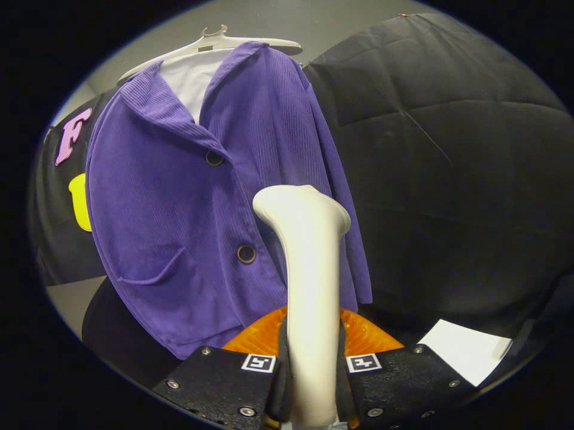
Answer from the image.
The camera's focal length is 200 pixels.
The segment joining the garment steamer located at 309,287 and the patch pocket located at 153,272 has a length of 18.9cm.
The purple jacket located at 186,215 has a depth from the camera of 19.8cm.
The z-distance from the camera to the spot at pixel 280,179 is 21.4cm.
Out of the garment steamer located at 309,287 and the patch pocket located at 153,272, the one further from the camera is the patch pocket.
